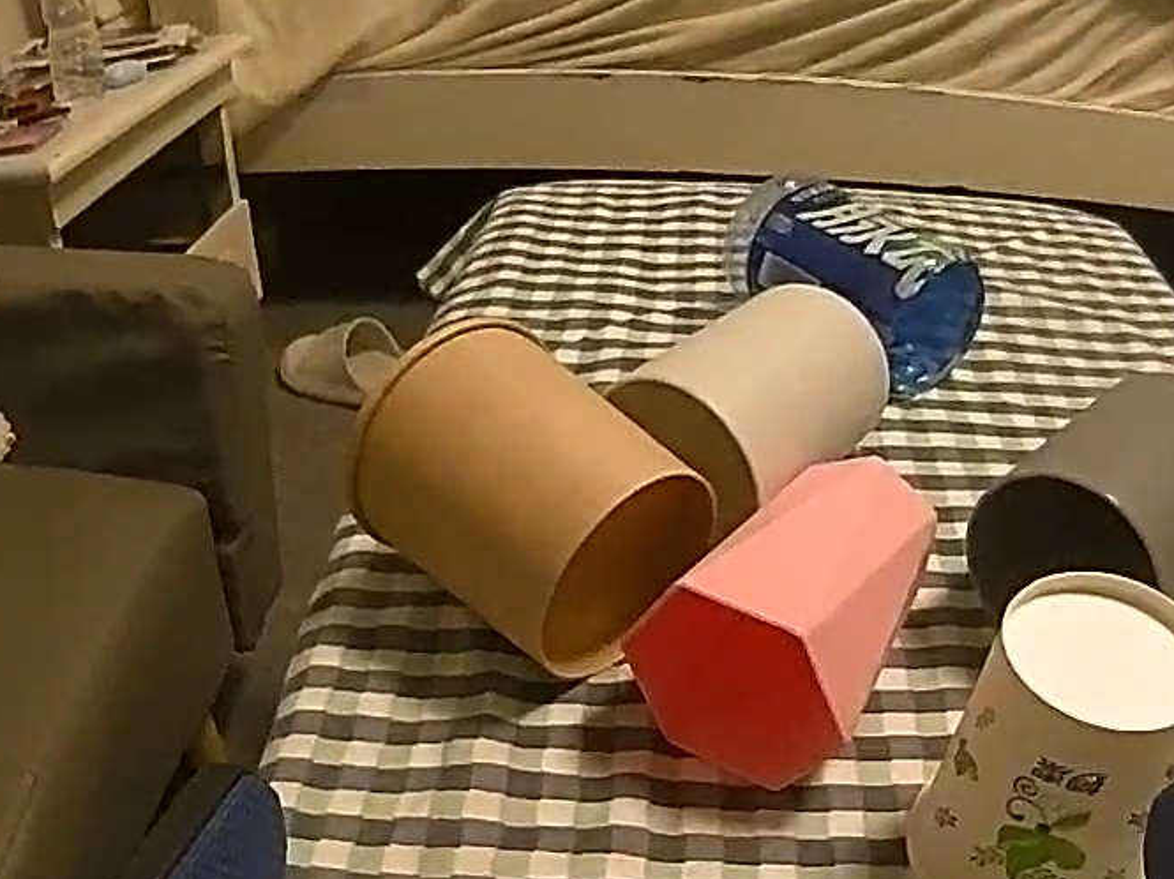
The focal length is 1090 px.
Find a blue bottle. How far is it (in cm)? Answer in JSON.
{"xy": [885, 265], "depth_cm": 44.0}
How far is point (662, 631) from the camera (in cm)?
29.0
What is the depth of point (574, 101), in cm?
134.4
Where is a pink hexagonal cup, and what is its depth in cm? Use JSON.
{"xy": [756, 664], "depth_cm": 27.8}
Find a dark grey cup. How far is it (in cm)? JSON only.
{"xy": [1139, 480], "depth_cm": 31.6}
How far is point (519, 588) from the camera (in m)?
0.295
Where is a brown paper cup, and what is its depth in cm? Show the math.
Pixel: (491, 465)
Edges: (445, 586), (601, 397)
Apparent span = sqrt((601 - 445)^2 + (586 - 397)^2) = 245 px
Real span ≈ 7.2 cm
Depth = focal length * real span / apparent span = 1090 * 7.2 / 245 = 32.0 cm
